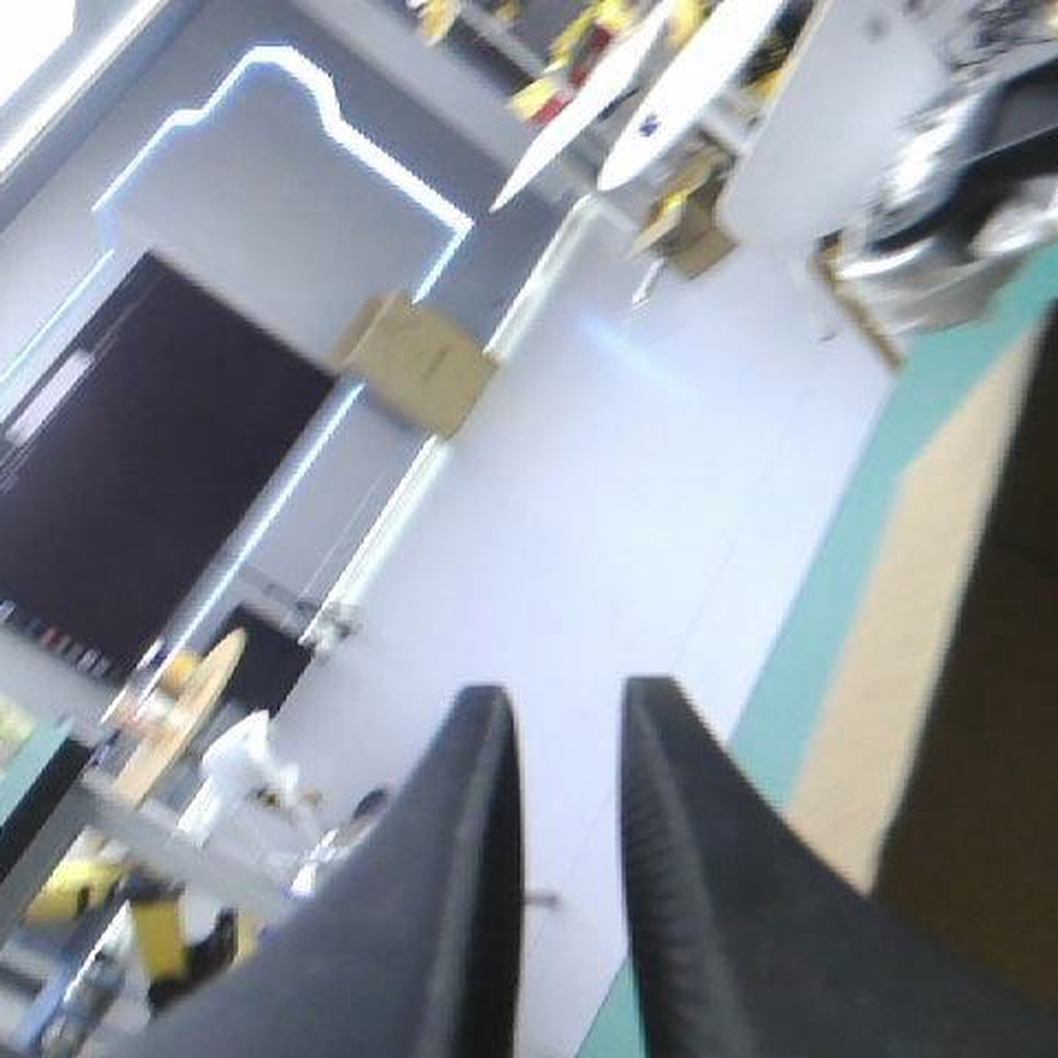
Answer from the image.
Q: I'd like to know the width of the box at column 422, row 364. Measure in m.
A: About 0.59 m
